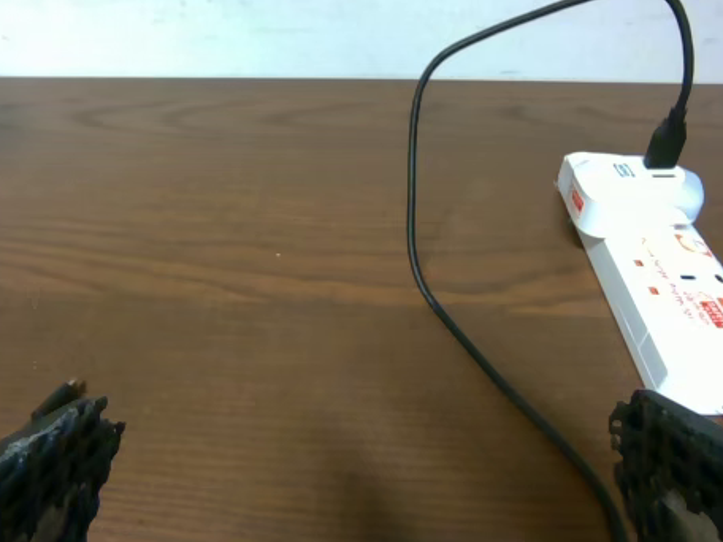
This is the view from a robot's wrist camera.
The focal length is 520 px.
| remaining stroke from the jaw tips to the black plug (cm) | 22.0 |
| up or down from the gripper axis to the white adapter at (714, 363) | down |
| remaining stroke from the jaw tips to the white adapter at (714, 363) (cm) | 12.1 |
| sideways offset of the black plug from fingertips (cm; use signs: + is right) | +17.7 |
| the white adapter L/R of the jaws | right |
